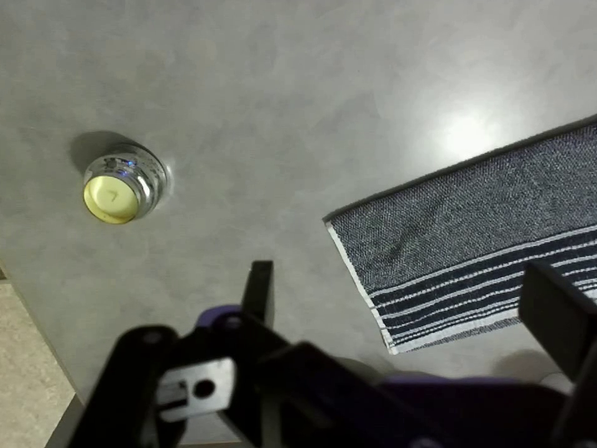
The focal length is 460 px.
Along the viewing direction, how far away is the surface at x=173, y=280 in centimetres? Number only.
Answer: 61.3
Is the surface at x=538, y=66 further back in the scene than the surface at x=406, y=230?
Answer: No.
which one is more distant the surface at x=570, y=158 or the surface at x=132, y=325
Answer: surface at x=132, y=325
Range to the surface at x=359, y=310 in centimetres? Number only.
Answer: 61.4
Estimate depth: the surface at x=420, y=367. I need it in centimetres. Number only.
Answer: 66.2
